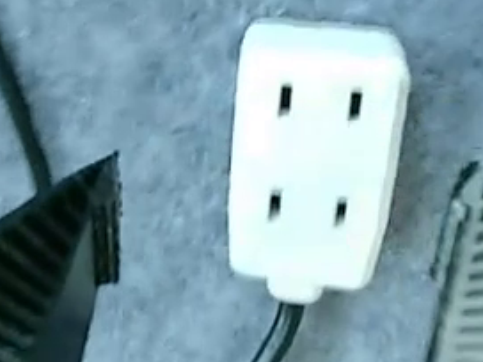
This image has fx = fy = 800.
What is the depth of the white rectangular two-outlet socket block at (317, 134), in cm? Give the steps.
Physical size ≈ 5.8 cm
Edges: (300, 304), (329, 23)
Size in pixels = √((329 - 300)² + (304 - 23)²) = 282 px
Depth = focal length · physical size / size in pixels = 800 · 5.8 / 282 = 16.5 cm
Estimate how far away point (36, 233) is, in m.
0.114
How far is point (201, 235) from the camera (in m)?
0.173
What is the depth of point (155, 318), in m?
0.182
